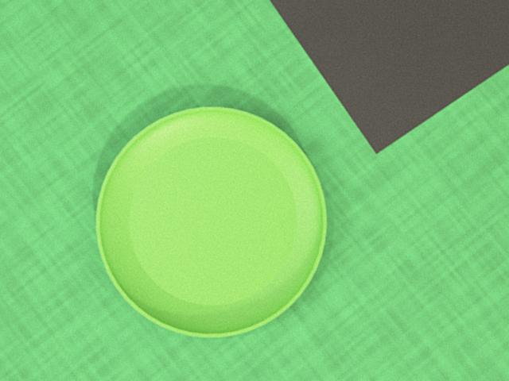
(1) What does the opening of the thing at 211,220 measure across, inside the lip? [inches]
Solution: 5.2
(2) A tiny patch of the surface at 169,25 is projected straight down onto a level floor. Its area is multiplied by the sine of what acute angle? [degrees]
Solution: 90
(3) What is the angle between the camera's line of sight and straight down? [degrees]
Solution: 3
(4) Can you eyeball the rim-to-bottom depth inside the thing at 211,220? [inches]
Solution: 0.4
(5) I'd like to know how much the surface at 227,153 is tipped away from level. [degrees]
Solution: 0
